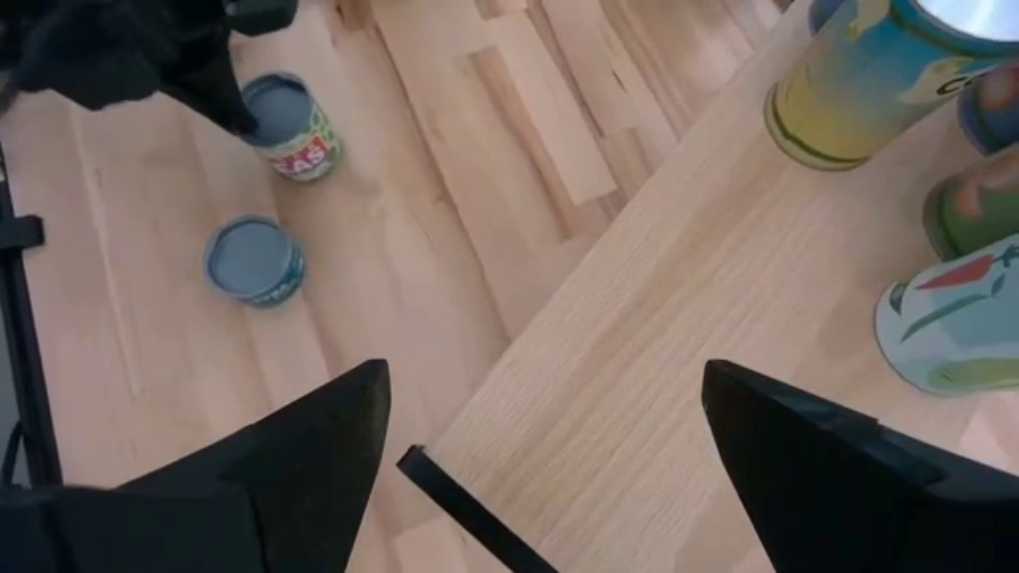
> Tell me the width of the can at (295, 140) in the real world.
Around 5.6 cm across.
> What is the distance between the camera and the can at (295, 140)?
Maybe 38.4 cm.
